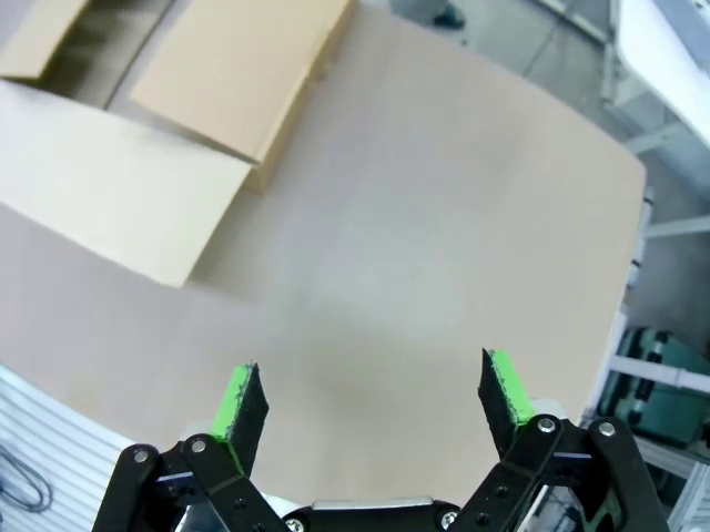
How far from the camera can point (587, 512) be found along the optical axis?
8.3 centimetres

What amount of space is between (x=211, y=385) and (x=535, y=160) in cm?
46.2

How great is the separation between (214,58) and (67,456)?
0.534 metres

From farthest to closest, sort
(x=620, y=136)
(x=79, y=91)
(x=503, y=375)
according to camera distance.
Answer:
(x=620, y=136)
(x=79, y=91)
(x=503, y=375)

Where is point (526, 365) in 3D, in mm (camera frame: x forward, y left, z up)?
(450, -205, -108)

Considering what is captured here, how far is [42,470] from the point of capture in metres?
0.410

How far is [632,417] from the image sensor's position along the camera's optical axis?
3.977ft

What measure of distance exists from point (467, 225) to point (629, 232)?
261 millimetres

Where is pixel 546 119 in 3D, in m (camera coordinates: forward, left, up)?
(0.461, -0.249, 0.205)

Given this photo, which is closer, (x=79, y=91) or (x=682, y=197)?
(x=79, y=91)

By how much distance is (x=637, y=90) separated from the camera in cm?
132.6

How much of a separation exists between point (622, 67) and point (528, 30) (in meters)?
0.524

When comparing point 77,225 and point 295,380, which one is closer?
point 77,225

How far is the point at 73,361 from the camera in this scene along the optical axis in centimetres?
37.7

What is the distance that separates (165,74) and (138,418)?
35.4 cm

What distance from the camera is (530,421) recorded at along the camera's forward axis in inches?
3.73

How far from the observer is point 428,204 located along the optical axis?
43.6 centimetres

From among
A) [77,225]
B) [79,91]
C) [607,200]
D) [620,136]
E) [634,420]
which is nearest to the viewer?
[77,225]

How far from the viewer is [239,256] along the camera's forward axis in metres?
0.407

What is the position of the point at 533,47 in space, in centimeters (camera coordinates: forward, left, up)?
(142.6, -76.0, 98.3)

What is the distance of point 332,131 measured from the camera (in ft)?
1.385

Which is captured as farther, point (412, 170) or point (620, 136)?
point (620, 136)

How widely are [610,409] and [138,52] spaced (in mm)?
1756
